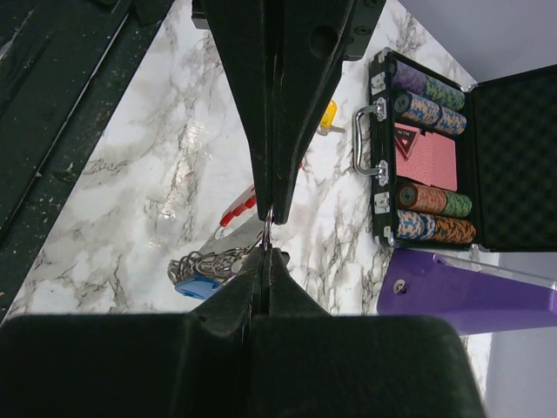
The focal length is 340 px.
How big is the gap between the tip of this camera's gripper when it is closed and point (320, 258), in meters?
0.300

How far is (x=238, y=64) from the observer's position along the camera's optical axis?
0.107m

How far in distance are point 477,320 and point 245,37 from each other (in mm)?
416

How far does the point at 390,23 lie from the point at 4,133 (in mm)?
577

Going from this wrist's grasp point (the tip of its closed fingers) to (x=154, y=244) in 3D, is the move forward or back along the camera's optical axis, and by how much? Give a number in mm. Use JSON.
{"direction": "forward", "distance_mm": 187}

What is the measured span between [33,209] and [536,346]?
74.2 cm

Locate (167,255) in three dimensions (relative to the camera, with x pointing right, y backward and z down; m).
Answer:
(-0.113, -0.341, 0.045)

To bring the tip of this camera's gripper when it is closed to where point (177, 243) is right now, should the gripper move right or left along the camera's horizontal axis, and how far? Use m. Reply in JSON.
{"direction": "left", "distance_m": 0.099}

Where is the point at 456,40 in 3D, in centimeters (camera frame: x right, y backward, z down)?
(35.1, -67.5, -34.0)

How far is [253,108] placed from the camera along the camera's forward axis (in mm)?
116

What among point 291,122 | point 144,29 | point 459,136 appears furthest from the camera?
point 459,136

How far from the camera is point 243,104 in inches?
4.55

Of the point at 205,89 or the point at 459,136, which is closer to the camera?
the point at 205,89

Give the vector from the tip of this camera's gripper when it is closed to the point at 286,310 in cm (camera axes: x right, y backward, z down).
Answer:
(0.7, 6.7, 0.4)

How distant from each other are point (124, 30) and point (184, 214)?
8.00 inches

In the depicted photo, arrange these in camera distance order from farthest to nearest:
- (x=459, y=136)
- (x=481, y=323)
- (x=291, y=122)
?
(x=459, y=136) > (x=481, y=323) > (x=291, y=122)

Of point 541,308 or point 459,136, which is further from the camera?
point 459,136

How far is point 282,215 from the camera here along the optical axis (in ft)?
0.480

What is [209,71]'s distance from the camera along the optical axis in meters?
0.391

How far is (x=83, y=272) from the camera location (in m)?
0.301

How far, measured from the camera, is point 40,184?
29.5 cm

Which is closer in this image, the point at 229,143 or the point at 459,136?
the point at 229,143

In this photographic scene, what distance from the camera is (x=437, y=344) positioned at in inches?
1.26

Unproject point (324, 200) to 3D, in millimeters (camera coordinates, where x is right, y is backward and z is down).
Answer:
(58, -455, -13)

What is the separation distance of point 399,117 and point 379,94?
0.181 ft

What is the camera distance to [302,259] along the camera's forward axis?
1.397 ft
